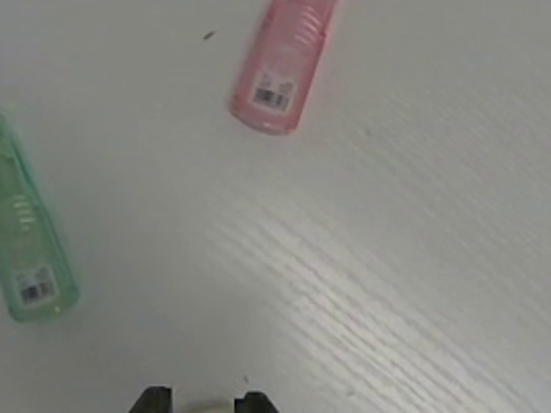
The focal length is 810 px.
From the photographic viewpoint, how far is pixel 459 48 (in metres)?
0.333

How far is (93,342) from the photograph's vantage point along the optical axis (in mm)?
313

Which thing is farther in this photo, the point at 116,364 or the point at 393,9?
the point at 393,9

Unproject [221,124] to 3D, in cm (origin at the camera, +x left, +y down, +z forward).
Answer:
(2.2, -3.2, 32.6)

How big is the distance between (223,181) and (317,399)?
94 millimetres

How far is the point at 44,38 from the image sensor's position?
1.075ft

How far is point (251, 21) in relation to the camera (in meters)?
0.331

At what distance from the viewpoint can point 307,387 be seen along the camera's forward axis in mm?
314

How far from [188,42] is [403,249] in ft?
0.390

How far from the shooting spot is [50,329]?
1.028ft

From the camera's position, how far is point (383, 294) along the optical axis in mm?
320

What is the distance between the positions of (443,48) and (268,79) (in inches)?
2.83

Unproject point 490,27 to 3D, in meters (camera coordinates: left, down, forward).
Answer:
(-0.084, -0.070, 0.334)

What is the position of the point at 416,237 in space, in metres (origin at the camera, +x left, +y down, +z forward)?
(-0.055, 0.013, 0.323)

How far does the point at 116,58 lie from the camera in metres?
0.328

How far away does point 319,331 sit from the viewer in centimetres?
31.7

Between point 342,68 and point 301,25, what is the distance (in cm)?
2.4

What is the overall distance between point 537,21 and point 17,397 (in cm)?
25.4

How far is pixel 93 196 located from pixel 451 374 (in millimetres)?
158
